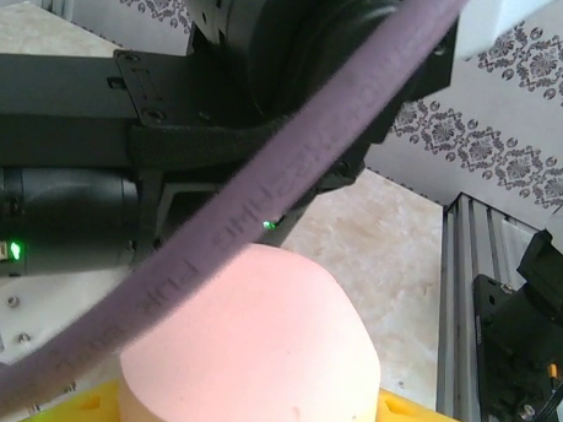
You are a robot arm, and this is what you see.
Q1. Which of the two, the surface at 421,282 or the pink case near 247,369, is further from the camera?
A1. surface at 421,282

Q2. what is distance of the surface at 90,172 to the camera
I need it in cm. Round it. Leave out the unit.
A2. 14

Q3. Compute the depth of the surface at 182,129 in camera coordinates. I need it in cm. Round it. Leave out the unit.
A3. 14

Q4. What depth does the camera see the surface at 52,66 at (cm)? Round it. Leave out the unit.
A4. 14

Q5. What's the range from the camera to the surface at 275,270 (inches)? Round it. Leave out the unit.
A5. 4

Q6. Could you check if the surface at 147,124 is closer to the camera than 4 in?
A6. no

